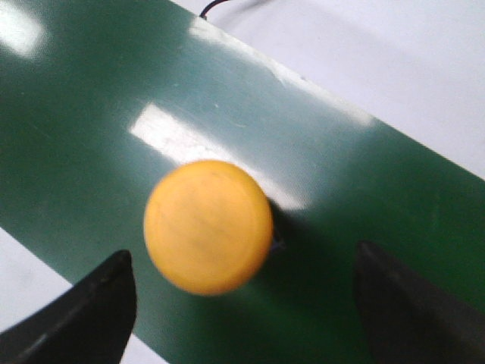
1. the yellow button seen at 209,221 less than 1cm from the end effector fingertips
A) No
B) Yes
A
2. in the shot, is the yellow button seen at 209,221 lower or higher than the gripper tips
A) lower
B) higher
B
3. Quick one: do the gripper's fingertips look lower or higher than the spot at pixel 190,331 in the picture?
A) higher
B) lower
A
